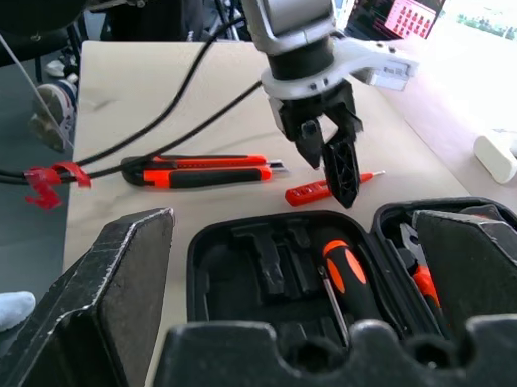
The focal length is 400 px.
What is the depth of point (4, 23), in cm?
21.3
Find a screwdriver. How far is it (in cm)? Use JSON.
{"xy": [310, 192], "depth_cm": 35.5}
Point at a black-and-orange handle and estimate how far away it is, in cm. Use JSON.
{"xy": [348, 277], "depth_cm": 28.1}
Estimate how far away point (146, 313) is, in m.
0.078
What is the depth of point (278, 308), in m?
0.277
